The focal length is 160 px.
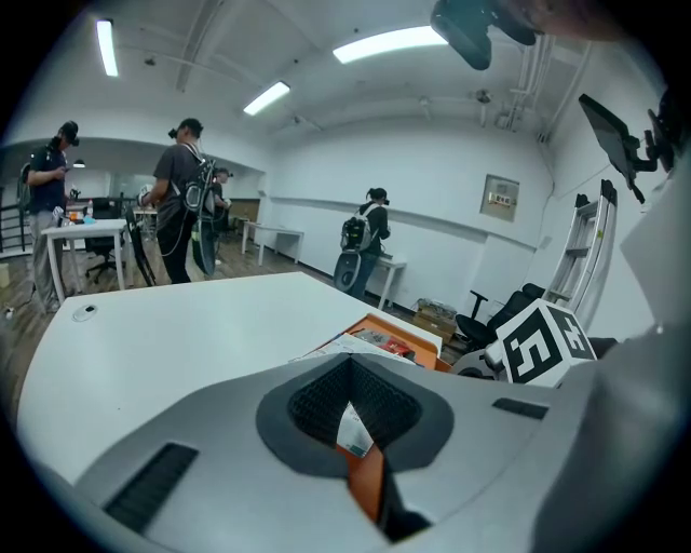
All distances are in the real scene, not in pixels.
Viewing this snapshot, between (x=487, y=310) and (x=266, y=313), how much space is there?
8.267 ft

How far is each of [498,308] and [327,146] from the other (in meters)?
4.01

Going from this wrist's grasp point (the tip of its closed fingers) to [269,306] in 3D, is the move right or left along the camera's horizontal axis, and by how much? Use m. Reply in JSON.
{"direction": "left", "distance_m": 0.201}

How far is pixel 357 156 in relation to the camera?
248.0 cm

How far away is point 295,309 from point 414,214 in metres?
2.33

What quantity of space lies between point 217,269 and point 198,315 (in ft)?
8.58

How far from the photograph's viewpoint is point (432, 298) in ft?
7.28

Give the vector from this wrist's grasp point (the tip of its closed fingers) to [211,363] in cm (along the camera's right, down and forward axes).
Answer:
(-20.9, 7.6, 7.2)

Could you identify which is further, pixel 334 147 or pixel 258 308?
pixel 334 147

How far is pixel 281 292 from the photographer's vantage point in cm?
46.4

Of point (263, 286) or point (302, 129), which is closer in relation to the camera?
point (263, 286)

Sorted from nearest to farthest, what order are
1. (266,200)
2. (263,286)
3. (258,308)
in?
1. (258,308)
2. (263,286)
3. (266,200)

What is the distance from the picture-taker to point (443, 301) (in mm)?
2137

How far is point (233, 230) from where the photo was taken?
4.37m

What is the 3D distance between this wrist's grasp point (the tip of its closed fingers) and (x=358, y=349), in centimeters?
8.9

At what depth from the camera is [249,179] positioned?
434.1 cm

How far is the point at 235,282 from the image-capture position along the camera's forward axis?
433 millimetres

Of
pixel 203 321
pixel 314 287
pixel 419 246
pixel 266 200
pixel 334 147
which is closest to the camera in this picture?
pixel 203 321

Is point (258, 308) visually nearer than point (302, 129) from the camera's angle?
Yes

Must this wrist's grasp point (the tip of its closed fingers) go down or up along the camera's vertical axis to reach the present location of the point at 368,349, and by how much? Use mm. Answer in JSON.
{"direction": "down", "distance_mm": 39}

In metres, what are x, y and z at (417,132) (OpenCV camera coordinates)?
(1.055, -2.180, 1.901)

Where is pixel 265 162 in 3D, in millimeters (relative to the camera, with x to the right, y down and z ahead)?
(-2152, -2945, 3493)

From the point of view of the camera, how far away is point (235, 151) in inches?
110.96

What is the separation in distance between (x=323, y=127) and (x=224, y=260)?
3.35 metres

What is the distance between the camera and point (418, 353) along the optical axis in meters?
0.22

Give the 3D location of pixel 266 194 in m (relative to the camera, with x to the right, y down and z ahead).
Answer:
(-2.224, -2.198, 3.925)

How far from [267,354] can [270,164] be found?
4.97 meters
